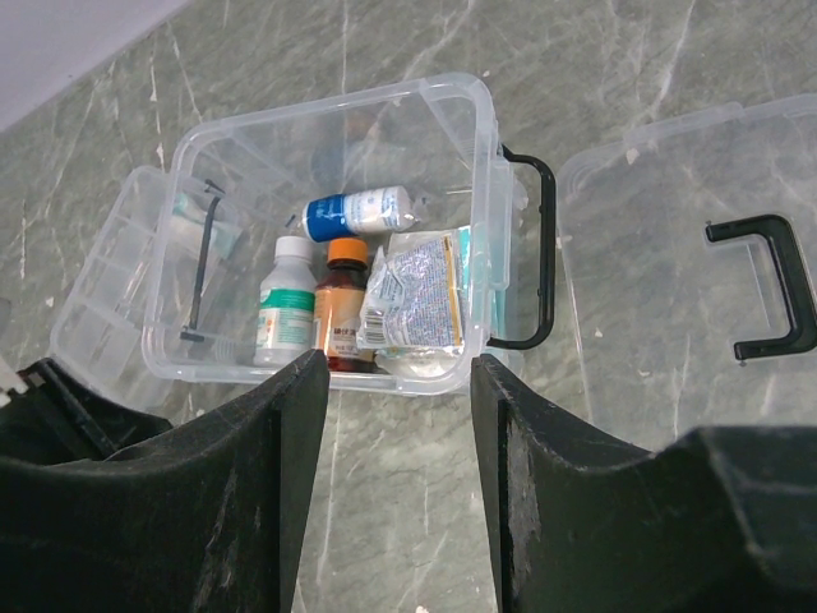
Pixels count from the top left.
The vertical direction in the picture that takes the box @ (484, 167) to the foil packet @ (415, 294) is down.
The gripper is, relative to the box @ (484, 167) in this image, on the left.
To get to the spot where the black handle @ (795, 287) is, the white bottle @ (291, 305) should go, by the camera's axes, 29.6cm to the right, 1.0cm up and 9.8cm back.
For the white bottle @ (291, 305) to get to the foil packet @ (415, 294), it must be dragged across the image to the right.
Carrying the orange cap @ (346, 250) to the black handle @ (795, 287) means a horizontal move to the right in the frame.
